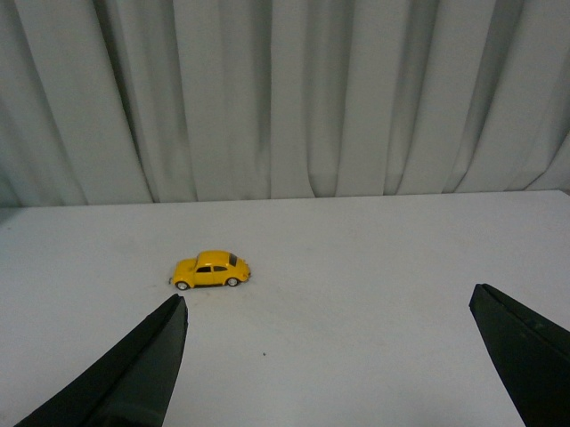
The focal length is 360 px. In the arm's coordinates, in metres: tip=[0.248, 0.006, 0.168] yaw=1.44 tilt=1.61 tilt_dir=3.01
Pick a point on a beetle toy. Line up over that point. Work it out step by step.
Beetle toy: pixel (210, 269)
Going straight down, the gripper lands: below the picture
Error right in the picture ≈ -0.111 m
Error up in the picture ≈ 0.299 m
Picture right, in the arm's axes = (cos(yaw), sin(yaw)) = (cos(1.44), sin(1.44)) = (0.130, 0.991)
Picture up, in the arm's axes = (-sin(yaw), cos(yaw)) = (-0.991, 0.130)
Move = error right × picture right + error up × picture up = -0.111 × (0.130, 0.991) + 0.299 × (-0.991, 0.130) = (-0.311, -0.071) m
Goal = tip + move = (0.248, 0.006) + (-0.311, -0.071) = (-0.063, -0.065) m
Distance to move = √((-0.311)² + (-0.071)²) = 0.319 m
Lined up to begin with (within 0.02 m)? 0.319 ≥ 0.02, so no
